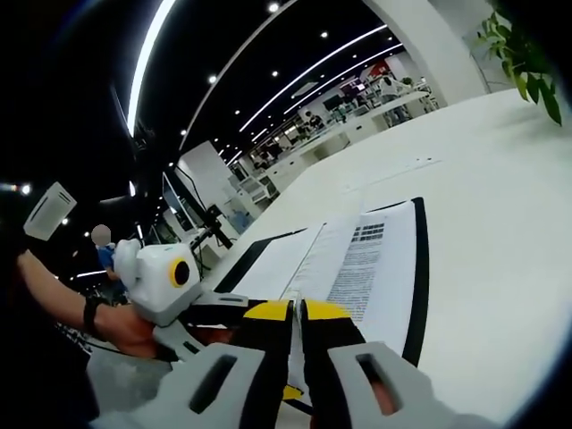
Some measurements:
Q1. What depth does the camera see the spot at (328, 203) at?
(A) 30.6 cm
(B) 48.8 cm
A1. (B) 48.8 cm

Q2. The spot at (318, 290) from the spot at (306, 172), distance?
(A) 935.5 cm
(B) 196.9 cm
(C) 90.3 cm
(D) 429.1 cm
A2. (C) 90.3 cm

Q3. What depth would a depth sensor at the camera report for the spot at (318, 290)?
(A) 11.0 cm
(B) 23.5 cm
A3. (B) 23.5 cm

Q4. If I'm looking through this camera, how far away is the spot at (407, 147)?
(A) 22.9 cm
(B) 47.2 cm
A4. (B) 47.2 cm

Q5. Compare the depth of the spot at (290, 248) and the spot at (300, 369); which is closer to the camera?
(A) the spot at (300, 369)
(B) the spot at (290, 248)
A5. (A) the spot at (300, 369)

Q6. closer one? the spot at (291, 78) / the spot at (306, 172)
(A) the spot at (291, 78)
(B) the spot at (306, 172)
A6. (B) the spot at (306, 172)

